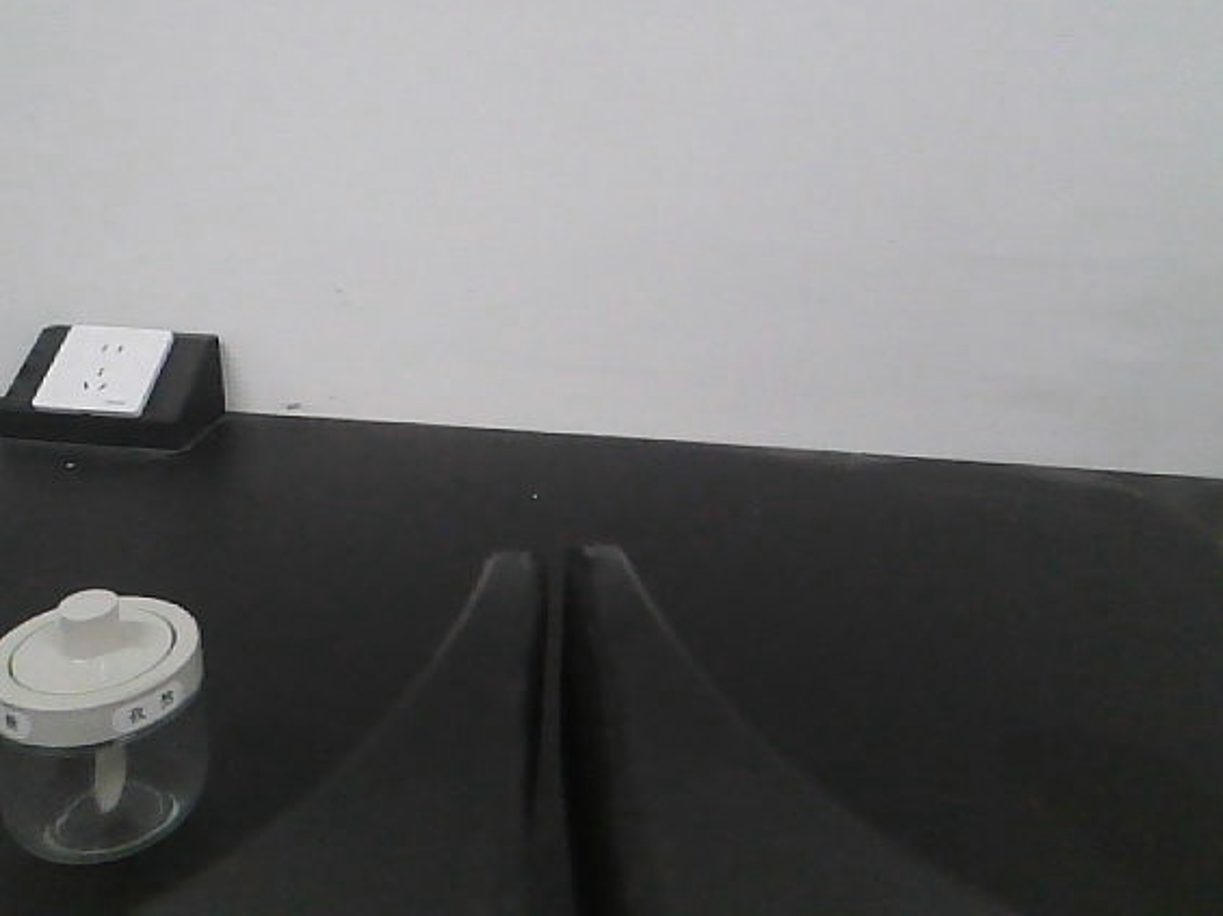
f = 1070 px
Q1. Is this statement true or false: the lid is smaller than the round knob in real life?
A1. false

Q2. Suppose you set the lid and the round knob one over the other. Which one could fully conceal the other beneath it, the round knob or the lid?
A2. the lid

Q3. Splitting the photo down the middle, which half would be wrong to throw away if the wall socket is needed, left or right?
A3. left

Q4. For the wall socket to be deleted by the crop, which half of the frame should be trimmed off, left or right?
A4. left

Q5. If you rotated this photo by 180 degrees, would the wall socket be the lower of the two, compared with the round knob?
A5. yes

